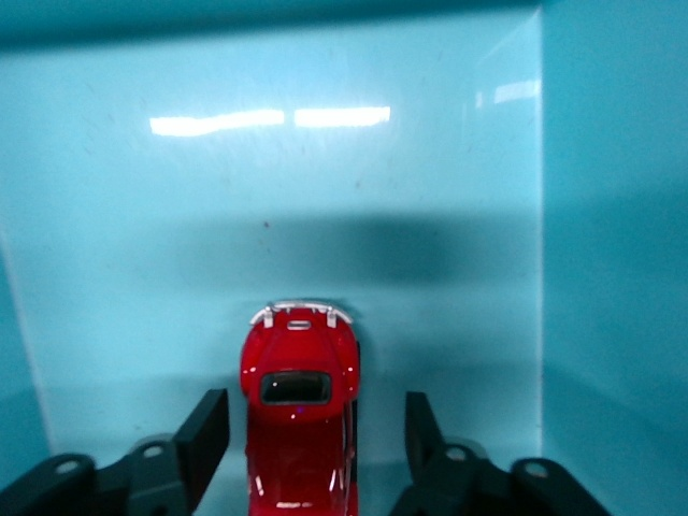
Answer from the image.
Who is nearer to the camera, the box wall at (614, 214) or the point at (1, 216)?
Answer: the box wall at (614, 214)
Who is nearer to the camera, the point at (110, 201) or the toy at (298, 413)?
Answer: the toy at (298, 413)
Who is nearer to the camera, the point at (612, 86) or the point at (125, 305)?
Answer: the point at (612, 86)
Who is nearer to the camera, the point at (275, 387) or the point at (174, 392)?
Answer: the point at (275, 387)
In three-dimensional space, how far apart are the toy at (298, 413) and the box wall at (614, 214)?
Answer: 11.8 centimetres
